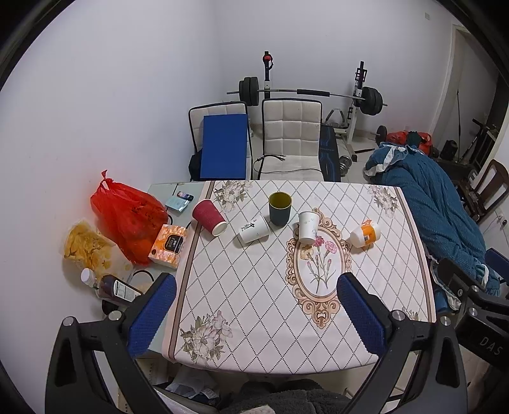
> As the image shows it, is the crinkled red plastic bag at (x=133, y=217) left or right of the dark green cup at (x=280, y=202)?
left
> To reach the crinkled red plastic bag at (x=133, y=217), which way would the white paper cup at (x=257, y=229) need to slide across the image, right or left?
left
> In terms of width, is the dark green cup at (x=280, y=202) smaller than 50mm? True or false?
false
